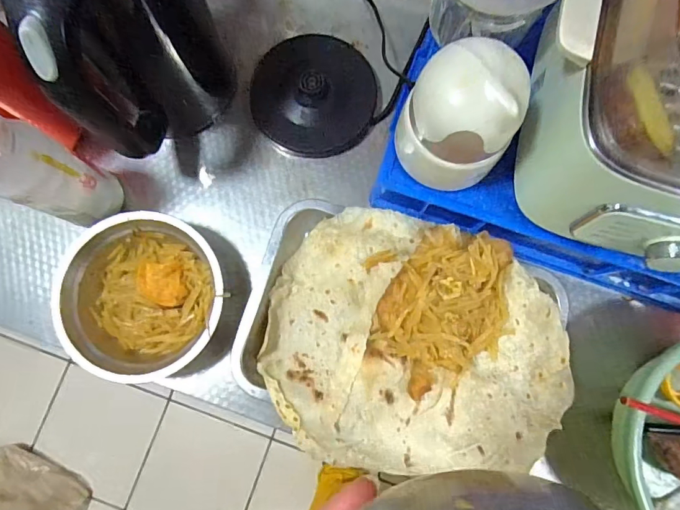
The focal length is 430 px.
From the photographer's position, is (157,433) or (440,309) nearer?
(440,309)

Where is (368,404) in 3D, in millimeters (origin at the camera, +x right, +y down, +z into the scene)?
(28, 147, 423)

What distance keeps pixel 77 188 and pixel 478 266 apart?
0.39 m

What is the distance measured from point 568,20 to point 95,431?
139.6 cm

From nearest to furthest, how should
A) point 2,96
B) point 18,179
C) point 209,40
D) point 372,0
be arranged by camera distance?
point 18,179 → point 2,96 → point 209,40 → point 372,0

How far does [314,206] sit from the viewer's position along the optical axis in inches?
17.79

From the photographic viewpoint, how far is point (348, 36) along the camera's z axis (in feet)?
1.73

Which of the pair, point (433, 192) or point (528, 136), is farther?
point (433, 192)

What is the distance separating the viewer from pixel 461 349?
0.42 m

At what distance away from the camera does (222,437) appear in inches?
48.08

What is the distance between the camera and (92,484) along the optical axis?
3.935 ft

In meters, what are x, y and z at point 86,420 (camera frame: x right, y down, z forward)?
(-0.706, 0.461, 1.199)

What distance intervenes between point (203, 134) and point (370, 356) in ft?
1.04

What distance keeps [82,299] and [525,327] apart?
460 mm

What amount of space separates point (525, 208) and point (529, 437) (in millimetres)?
218

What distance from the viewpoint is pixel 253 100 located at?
0.50m

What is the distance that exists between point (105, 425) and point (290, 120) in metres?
1.11

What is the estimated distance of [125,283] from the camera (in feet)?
1.53

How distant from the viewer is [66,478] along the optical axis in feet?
3.77

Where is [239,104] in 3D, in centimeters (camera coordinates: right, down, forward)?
(-11.9, -17.9, 51.1)

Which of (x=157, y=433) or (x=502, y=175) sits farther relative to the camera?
(x=157, y=433)

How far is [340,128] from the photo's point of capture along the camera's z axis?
1.640 feet

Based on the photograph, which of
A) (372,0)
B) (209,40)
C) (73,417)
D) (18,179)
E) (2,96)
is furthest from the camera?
(73,417)
